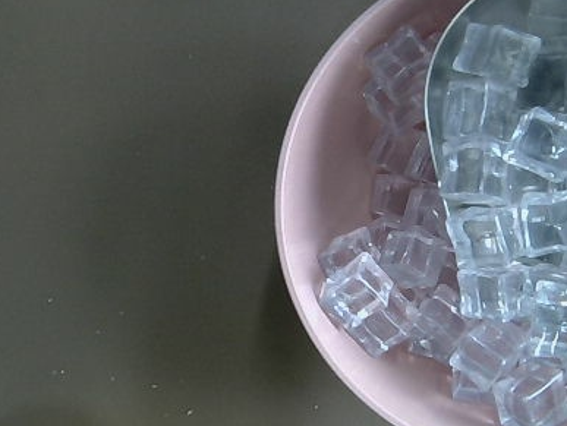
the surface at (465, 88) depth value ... 272 mm
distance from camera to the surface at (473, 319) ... 279 mm
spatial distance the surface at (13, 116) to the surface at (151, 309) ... 132 mm
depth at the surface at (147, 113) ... 374 mm
